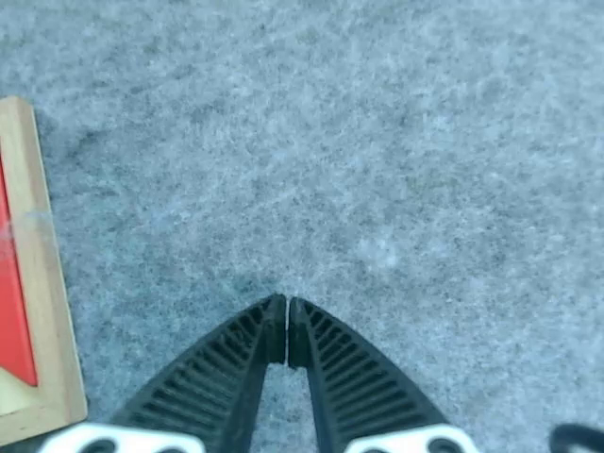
[INFO] point <444, 326> camera range (millimeters): 133
[INFO] point <169, 286> camera range (millimeters): 145
[INFO] point <92, 392> camera range (millimeters): 142
[INFO] point <496, 417> camera range (millimeters): 126
[INFO] point <312, 61> camera range (millimeters): 155
[INFO] point <226, 181> camera range (millimeters): 149
